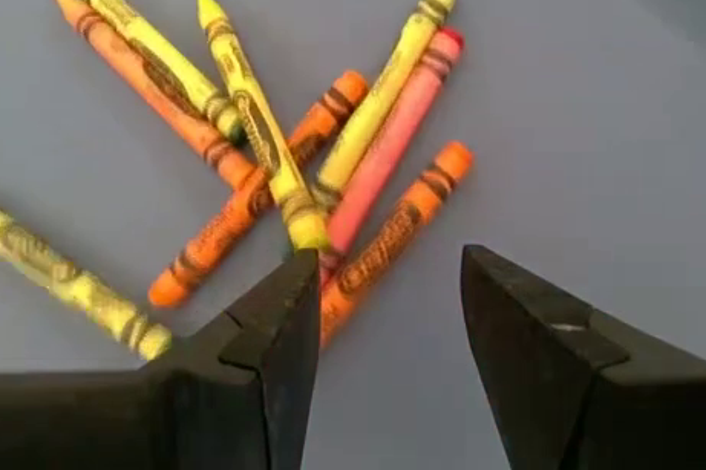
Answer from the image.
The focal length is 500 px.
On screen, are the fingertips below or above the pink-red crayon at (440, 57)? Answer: below
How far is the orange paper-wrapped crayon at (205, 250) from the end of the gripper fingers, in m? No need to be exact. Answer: 0.05 meters
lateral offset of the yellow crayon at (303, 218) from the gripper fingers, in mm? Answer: 20 millimeters left
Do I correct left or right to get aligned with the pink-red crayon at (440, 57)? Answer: right
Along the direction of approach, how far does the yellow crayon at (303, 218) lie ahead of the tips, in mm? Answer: 17 millimeters
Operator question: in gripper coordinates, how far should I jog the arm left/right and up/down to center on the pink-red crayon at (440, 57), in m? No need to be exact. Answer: 0.02 meters right, 0.04 meters up
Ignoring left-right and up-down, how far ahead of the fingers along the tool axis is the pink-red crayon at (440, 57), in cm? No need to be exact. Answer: 5 centimeters
